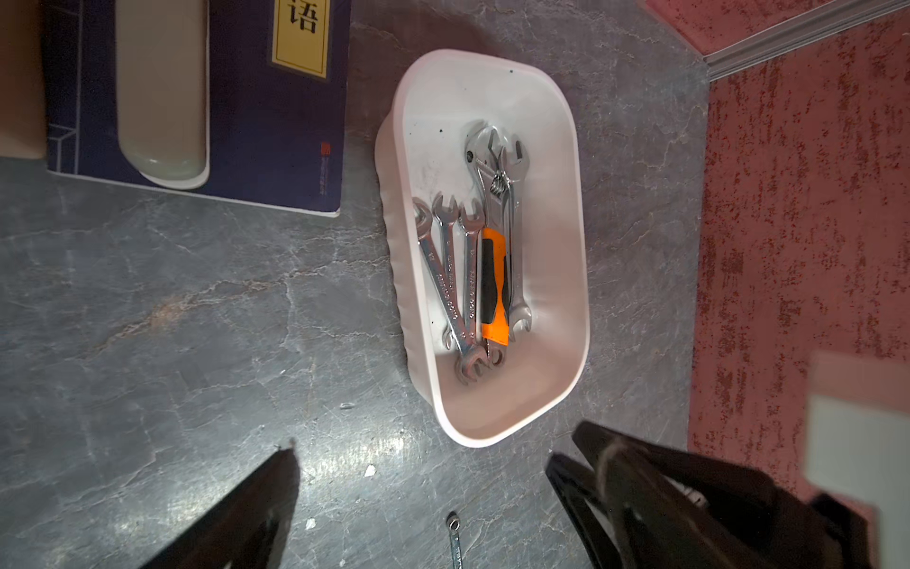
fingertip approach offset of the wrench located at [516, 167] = 243 mm.
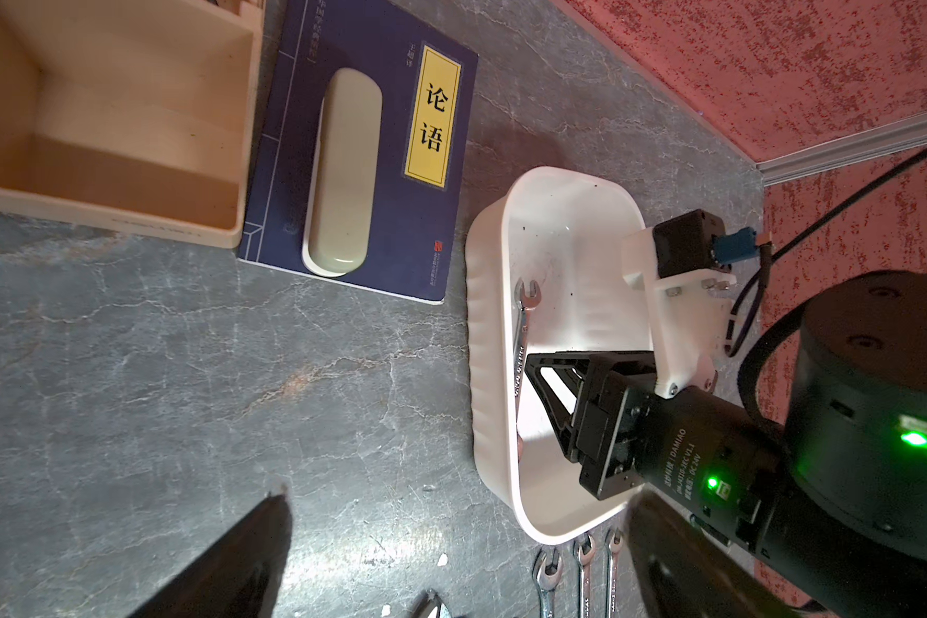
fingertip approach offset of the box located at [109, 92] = 132 mm.
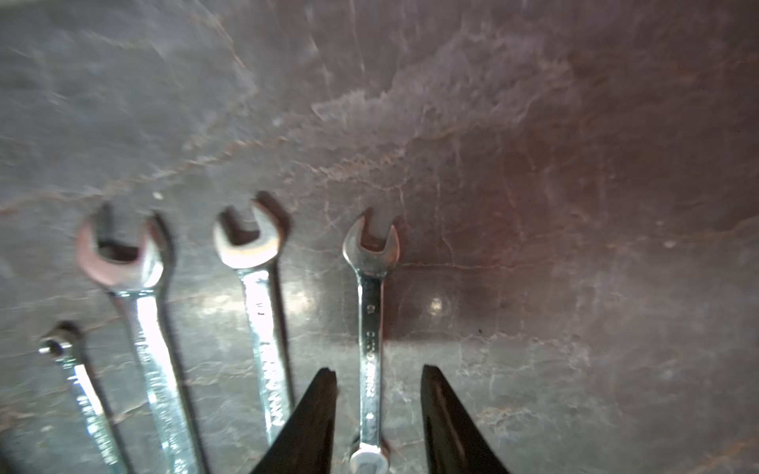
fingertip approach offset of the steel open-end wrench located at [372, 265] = 36 mm.
